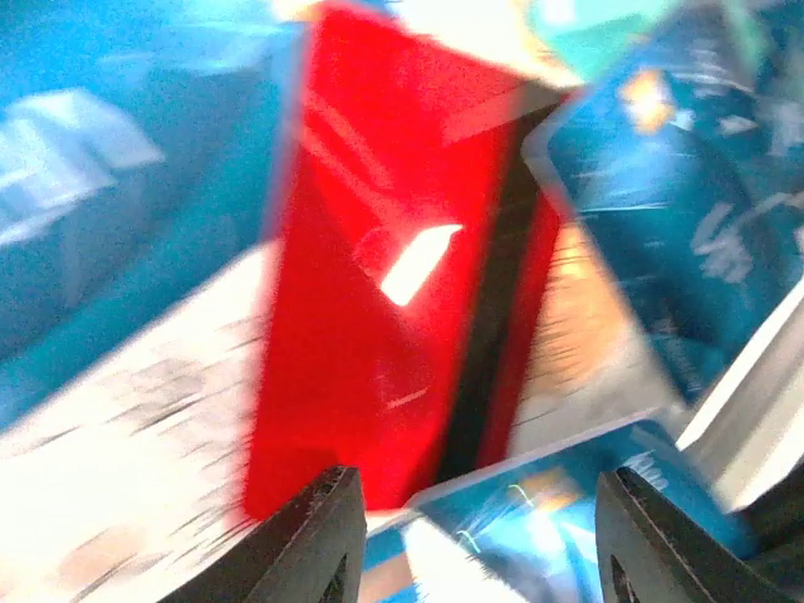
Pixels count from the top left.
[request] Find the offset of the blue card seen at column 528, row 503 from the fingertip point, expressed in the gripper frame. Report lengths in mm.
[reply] right 10 millimeters / down 20 millimeters / forward 19 millimeters
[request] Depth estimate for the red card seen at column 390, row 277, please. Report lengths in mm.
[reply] ~93 millimeters
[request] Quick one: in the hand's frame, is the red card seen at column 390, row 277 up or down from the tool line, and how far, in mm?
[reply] up 36 millimeters
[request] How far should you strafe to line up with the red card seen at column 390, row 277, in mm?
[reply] left 16 millimeters
